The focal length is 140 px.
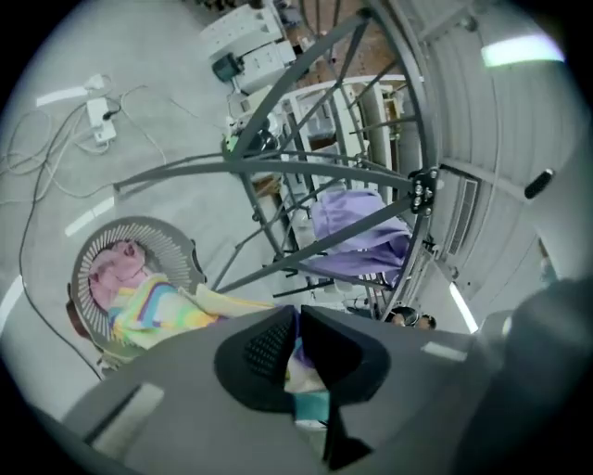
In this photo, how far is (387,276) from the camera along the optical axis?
1.312 feet

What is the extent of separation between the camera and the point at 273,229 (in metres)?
1.69

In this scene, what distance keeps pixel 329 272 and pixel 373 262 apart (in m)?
0.14

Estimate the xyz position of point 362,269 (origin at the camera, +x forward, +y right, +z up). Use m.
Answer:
(0.391, 0.202, -0.097)

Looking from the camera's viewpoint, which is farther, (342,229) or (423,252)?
(423,252)

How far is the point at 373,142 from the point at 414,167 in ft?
1.99

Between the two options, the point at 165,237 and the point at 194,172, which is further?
the point at 165,237

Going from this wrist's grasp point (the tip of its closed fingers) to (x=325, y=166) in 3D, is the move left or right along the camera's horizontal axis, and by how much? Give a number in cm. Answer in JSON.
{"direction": "right", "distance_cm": 4.1}

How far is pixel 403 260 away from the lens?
34.3 centimetres

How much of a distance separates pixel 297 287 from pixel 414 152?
96.77 inches

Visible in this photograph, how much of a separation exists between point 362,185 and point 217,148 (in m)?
1.46

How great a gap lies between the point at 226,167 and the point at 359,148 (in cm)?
154.6

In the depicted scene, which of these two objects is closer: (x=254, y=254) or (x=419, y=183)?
(x=419, y=183)

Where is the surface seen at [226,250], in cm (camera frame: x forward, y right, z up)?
(89.5, -47.0, -9.3)

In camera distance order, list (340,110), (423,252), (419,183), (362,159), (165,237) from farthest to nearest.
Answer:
(423,252) → (340,110) → (362,159) → (165,237) → (419,183)

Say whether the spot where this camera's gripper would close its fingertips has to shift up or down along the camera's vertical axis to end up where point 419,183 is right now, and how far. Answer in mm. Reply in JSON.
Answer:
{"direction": "up", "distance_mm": 147}

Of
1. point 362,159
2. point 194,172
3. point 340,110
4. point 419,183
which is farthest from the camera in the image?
point 340,110

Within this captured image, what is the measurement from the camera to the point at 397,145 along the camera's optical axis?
152.6cm

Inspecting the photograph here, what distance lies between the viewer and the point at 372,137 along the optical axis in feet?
4.82

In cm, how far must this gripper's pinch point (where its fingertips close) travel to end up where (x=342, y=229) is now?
20.6

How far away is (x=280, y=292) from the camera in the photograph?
1544 mm

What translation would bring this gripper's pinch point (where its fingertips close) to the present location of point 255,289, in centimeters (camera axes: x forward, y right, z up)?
(100.8, -34.8, -39.3)

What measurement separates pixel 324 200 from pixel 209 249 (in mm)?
706

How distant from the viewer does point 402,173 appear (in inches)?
65.48

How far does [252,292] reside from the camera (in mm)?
1077

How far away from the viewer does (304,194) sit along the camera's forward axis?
1.56 metres

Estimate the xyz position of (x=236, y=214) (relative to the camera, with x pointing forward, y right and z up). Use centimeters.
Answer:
(106.2, -47.0, 18.1)
